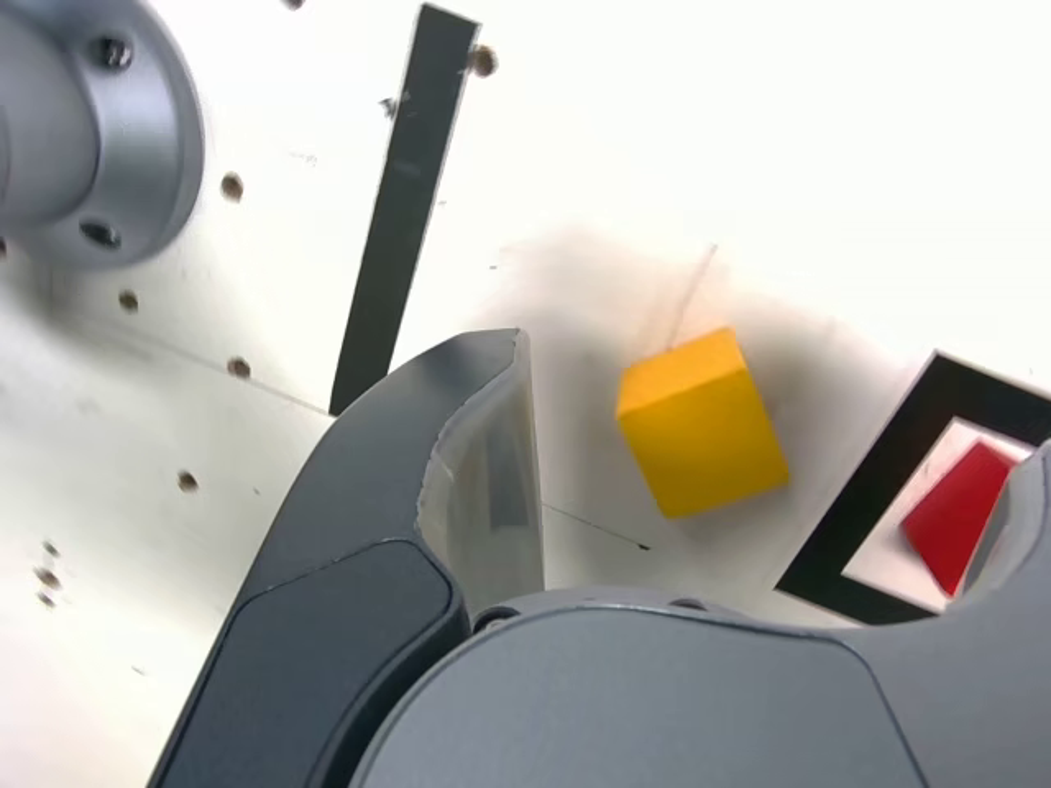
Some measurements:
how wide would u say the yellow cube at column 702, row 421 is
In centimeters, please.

The yellow cube at column 702, row 421 measures 3.9 cm across.

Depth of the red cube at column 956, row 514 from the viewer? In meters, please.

Looking through the camera, the red cube at column 956, row 514 is about 0.220 m away.

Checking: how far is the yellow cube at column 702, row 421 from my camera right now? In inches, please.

The camera is separated from the yellow cube at column 702, row 421 by 7.3 in.

